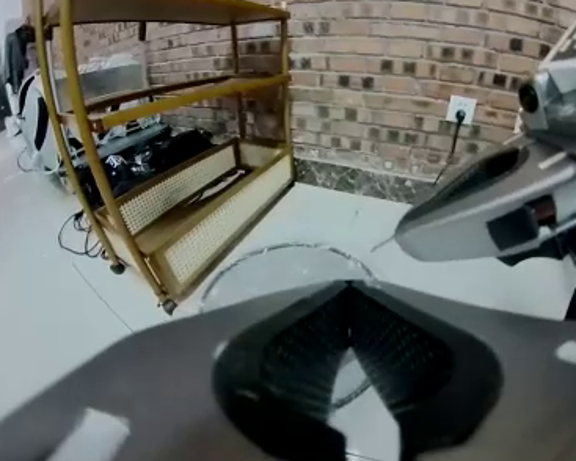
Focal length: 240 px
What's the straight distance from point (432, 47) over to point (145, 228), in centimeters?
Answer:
107.1cm
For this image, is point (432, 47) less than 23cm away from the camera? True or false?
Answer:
false
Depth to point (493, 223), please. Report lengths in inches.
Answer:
3.2in
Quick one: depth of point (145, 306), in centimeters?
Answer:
60.7cm
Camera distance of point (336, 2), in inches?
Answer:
20.5in
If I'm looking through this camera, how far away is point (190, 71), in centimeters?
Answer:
97.1cm
